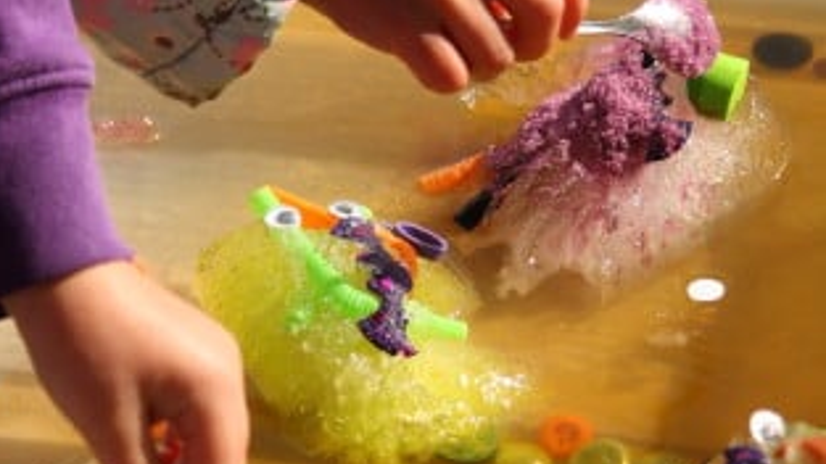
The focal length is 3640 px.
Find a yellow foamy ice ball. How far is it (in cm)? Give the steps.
Pixel: (347, 365)
Endpoints: (199, 264), (489, 436)
Apparent size = √((489 - 199)² + (436 - 264)²) = 337 px
True size ≈ 9.6 cm
Depth = focal length · true size / apparent size = 3640 · 9.6 / 337 = 103.7 cm
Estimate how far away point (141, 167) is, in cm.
115.1
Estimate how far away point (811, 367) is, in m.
1.063
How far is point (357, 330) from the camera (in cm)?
103.5
